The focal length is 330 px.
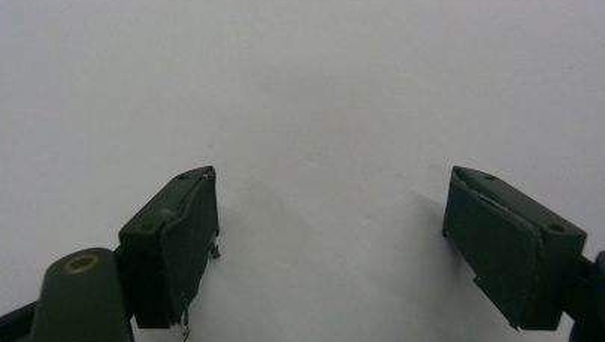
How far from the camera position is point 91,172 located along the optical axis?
0.383 feet

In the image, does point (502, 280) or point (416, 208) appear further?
point (416, 208)

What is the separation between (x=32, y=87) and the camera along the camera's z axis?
135 millimetres

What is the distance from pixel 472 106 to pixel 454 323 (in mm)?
84

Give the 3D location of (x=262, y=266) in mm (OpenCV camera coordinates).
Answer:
(-13, 30, 102)

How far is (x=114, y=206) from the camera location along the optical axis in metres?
0.111

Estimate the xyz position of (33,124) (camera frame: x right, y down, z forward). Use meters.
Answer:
(-0.105, -0.018, 0.126)

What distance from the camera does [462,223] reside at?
8.2cm

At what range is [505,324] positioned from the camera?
9.5cm

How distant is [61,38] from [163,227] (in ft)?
0.467

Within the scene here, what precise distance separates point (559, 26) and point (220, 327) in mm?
199

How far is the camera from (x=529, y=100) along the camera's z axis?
0.134 metres

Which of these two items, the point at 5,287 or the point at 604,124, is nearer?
the point at 5,287

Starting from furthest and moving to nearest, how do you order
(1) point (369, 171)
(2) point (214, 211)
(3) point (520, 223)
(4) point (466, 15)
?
(4) point (466, 15)
(1) point (369, 171)
(2) point (214, 211)
(3) point (520, 223)

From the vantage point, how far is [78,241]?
0.346 ft

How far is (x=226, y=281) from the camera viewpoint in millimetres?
100

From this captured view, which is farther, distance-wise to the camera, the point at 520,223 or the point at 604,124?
the point at 604,124

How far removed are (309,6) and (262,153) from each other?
8.8 centimetres

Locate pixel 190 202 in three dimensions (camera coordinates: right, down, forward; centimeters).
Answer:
(-2.5, 0.7, 7.2)

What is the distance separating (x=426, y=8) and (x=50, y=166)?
18.0 centimetres

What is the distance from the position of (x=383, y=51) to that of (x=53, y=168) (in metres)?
0.141

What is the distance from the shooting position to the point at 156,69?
14.0 cm

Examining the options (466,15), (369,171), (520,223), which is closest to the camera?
(520,223)
